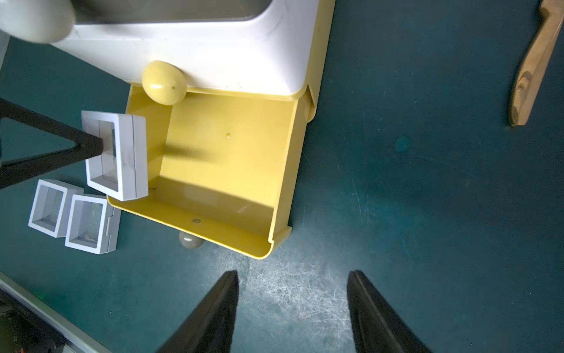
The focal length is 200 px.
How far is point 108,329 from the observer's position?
274 millimetres

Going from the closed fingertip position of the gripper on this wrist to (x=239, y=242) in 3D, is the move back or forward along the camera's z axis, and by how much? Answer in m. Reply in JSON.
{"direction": "forward", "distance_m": 0.098}

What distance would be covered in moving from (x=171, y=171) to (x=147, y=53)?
159 millimetres

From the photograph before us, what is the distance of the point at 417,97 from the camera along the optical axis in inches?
8.10

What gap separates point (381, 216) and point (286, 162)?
4.54 inches

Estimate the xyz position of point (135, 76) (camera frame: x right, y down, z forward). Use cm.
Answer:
(-14.2, -8.5, 18.7)

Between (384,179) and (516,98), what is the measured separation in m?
0.132

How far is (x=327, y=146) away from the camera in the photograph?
0.733ft

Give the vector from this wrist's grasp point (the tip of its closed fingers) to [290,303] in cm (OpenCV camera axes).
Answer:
(0.1, 8.2, 12.2)

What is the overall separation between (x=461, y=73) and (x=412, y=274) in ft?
0.630

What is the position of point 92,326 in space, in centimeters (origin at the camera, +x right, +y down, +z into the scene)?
(-27.5, 20.3, 28.1)

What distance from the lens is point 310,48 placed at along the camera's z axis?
0.163m

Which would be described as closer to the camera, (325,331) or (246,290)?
(325,331)

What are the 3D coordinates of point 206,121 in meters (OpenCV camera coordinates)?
(-0.102, -0.062, 0.256)

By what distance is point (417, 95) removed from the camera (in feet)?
0.675

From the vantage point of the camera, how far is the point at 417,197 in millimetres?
197

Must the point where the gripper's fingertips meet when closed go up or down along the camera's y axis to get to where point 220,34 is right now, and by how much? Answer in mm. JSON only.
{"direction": "up", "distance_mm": 117}

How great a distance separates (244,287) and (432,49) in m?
0.319

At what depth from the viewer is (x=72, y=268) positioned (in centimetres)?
30.2

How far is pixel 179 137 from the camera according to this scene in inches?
10.41

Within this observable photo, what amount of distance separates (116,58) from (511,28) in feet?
1.172

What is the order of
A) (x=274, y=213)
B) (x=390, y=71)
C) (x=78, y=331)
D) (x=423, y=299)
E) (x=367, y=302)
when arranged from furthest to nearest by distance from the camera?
(x=78, y=331) → (x=390, y=71) → (x=423, y=299) → (x=274, y=213) → (x=367, y=302)

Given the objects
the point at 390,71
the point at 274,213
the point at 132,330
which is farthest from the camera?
the point at 132,330

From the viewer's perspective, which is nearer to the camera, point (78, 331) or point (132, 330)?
point (132, 330)

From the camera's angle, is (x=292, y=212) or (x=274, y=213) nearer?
(x=274, y=213)

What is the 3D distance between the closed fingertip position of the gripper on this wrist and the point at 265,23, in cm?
11.9

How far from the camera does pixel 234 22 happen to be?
0.091 metres
